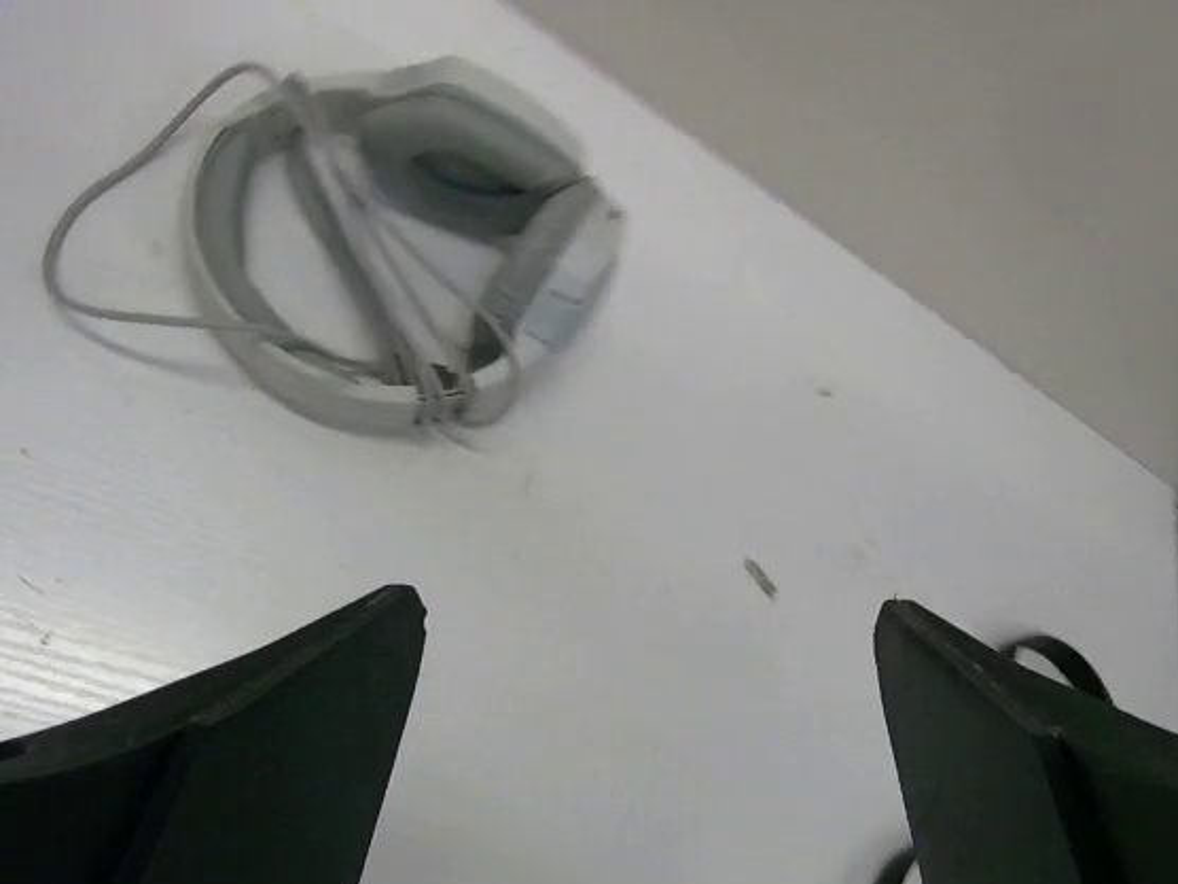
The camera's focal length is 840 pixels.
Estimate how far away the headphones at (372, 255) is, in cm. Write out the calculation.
Real size ≈ 20.4 cm
Opposite edges: (255, 380), (526, 94)
Apparent size = √((526 - 255)² + (380 - 94)²) = 394 px
Distance = focal length × real size / apparent size = 840 × 20.4 / 394 = 43.5 cm
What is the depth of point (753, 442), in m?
0.587
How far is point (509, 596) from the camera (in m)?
0.458
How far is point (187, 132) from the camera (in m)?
0.417
